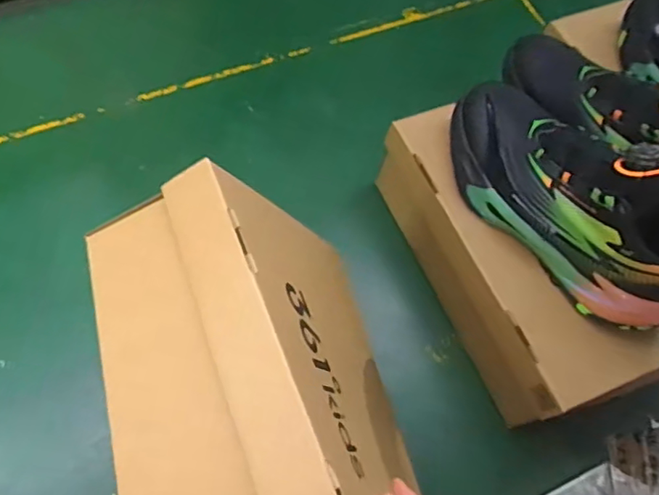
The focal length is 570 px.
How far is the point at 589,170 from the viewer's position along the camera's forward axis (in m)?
0.470

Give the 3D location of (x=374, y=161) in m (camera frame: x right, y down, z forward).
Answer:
(0.054, -0.105, 0.695)

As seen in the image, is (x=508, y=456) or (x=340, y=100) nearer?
(x=508, y=456)

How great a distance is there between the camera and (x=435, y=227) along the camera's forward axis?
59.5 centimetres

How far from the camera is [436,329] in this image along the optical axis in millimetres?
636

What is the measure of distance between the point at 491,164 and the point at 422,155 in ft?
0.242

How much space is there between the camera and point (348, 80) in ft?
2.433

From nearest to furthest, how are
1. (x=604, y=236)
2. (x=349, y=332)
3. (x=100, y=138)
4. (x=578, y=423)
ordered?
1. (x=604, y=236)
2. (x=349, y=332)
3. (x=578, y=423)
4. (x=100, y=138)

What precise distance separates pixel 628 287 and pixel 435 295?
0.202 metres

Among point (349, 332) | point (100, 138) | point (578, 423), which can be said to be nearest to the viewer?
point (349, 332)

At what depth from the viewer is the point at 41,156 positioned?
679 mm

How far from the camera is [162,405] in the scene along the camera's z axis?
345 mm

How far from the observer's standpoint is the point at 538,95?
558 mm

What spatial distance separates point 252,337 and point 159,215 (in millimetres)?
115

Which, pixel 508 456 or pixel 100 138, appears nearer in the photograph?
pixel 508 456

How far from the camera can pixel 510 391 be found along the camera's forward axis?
0.562 metres

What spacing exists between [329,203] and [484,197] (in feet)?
0.717

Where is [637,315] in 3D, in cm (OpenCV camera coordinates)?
(25.4, 5.6, 49.4)

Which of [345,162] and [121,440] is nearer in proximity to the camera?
[121,440]

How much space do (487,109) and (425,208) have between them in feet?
0.381

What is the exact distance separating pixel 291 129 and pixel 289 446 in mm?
488

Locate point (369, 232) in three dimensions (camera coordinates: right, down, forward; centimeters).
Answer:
(4.6, -1.8, 68.6)

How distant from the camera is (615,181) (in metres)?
0.456
